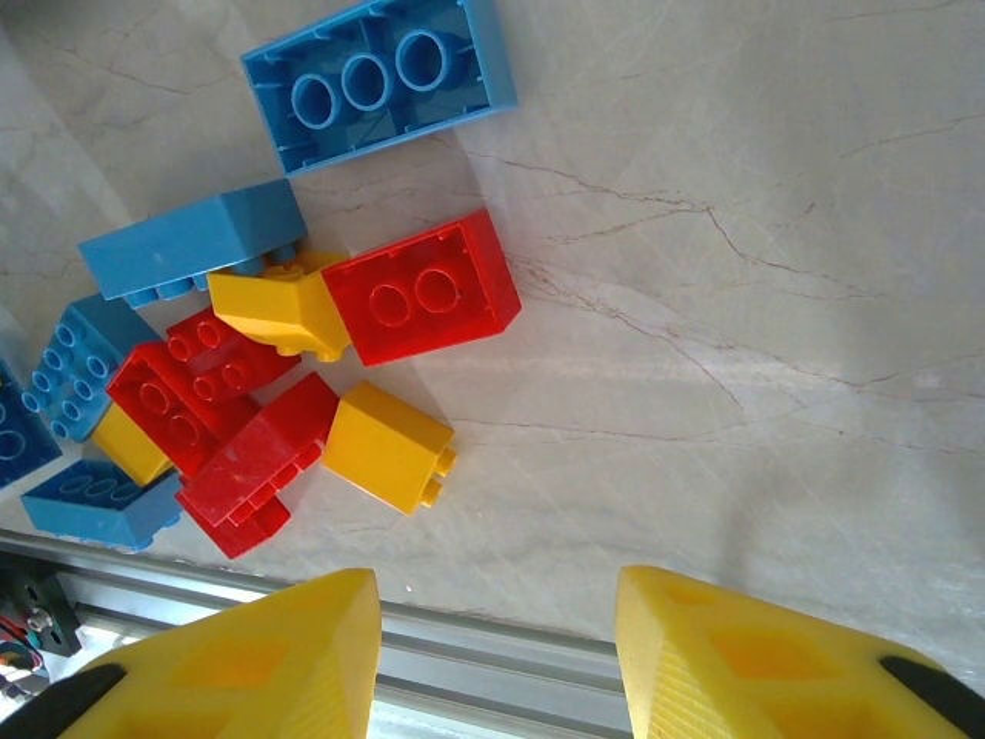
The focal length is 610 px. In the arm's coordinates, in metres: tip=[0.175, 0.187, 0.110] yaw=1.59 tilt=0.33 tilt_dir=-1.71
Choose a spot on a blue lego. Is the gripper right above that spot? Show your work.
Blue lego: at (388, 73)
Going straight down, the gripper lands at: (602, 359)
Error right in the picture ≈ -0.052 m
Error up in the picture ≈ 0.078 m
Picture right, in the arm's axes = (cos(yaw), sin(yaw)) = (cos(1.59), sin(1.59)) = (-0.019, 1.000)
Picture up, in the arm's axes = (-sin(yaw), cos(yaw)) = (-1.000, -0.019)
Move = error right × picture right + error up × picture up = -0.052 × (-0.019, 1.000) + 0.078 × (-1.000, -0.019) = (-0.077, -0.053) m
New position = tip + move = (0.175, 0.187) + (-0.077, -0.053) = (0.098, 0.134) m
Distance to move = √((-0.077)² + (-0.053)²) = 0.093 m
Lined up (within 0.02 m)? 0.093 ≥ 0.02, so no
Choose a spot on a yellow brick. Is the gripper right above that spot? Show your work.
Yellow brick: at (388, 447)
Going straight down, the gripper lands at: (602, 359)
Error right in the picture ≈ -0.068 m
Error up in the picture ≈ -0.035 m
Picture right, in the arm's axes = (cos(yaw), sin(yaw)) = (cos(1.59), sin(1.59)) = (-0.019, 1.000)
Picture up, in the arm's axes = (-sin(yaw), cos(yaw)) = (-1.000, -0.019)
Move = error right × picture right + error up × picture up = -0.068 × (-0.019, 1.000) + (-0.035) × (-1.000, -0.019) = (0.036, -0.067) m
New position = tip + move = (0.175, 0.187) + (0.036, -0.067) = (0.211, 0.120) m
Distance to move = √(0.036² + (-0.067)²) = 0.076 m
Lined up (within 0.02 m)? 0.076 ≥ 0.02, so no
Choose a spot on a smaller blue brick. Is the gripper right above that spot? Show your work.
Smaller blue brick: at (90, 501)
Going straight down, the gripper lands at: (602, 359)
Error right in the picture ≈ -0.214 m
Error up in the picture ≈ -0.083 m
Picture right, in the arm's axes = (cos(yaw), sin(yaw)) = (cos(1.59), sin(1.59)) = (-0.019, 1.000)
Picture up, in the arm's axes = (-sin(yaw), cos(yaw)) = (-1.000, -0.019)
Move = error right × picture right + error up × picture up = -0.214 × (-0.019, 1.000) + (-0.083) × (-1.000, -0.019) = (0.087, -0.212) m
New position = tip + move = (0.175, 0.187) + (0.087, -0.212) = (0.262, -0.025) m
Distance to move = √(0.087² + (-0.212)²) = 0.229 m
Lined up (within 0.02 m)? 0.229 ≥ 0.02, so no
